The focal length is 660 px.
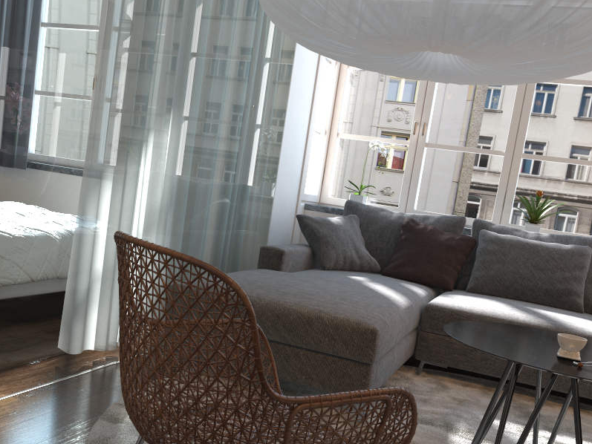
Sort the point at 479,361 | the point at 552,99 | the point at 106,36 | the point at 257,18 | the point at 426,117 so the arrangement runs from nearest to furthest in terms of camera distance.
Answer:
the point at 106,36 → the point at 479,361 → the point at 257,18 → the point at 426,117 → the point at 552,99

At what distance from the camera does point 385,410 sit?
61.2 inches

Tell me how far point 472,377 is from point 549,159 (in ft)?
6.11

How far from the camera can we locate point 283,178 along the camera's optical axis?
4.48m

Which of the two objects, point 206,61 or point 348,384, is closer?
point 348,384

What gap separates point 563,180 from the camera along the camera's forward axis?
5585 centimetres

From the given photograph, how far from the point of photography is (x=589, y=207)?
54.5 metres

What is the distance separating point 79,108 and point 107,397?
1096 mm

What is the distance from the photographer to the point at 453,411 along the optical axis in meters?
2.92

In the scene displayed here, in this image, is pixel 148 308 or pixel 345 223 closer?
pixel 148 308

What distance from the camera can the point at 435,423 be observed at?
8.88ft

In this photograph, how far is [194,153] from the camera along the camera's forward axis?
332cm

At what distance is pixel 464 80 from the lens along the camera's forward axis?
287 cm

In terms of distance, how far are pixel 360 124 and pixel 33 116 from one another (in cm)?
6307

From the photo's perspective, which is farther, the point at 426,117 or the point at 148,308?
the point at 426,117

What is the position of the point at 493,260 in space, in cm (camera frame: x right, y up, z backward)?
(119, -24, -399)

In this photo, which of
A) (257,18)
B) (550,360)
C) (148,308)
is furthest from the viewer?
(257,18)

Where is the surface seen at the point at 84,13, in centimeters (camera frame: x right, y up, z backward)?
(-76, 75, -243)

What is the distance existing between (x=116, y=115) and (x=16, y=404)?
118cm

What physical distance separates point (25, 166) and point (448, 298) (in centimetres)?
231

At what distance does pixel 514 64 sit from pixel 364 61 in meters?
0.61

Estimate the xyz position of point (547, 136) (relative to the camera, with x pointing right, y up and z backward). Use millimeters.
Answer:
(21166, 7159, -56862)

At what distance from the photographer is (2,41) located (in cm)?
209
